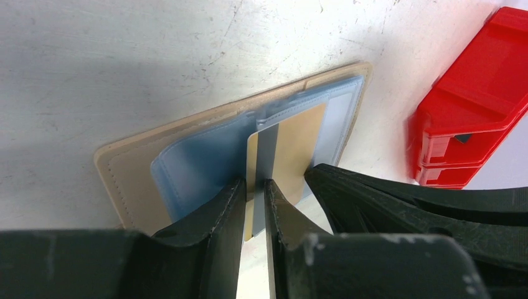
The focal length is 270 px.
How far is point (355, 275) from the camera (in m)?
0.03
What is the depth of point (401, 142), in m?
0.34
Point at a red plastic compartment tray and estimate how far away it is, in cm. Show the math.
Pixel: (474, 105)
Edge pixels: (444, 74), (511, 128)
Span in pixels = √((511 − 444)² + (128 − 74)²) = 86 px
True span ≈ 8.5 cm
Depth = focal length × true span ÷ span in pixels = 270 × 8.5 ÷ 86 = 26.7 cm
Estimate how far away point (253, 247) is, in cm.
22.2
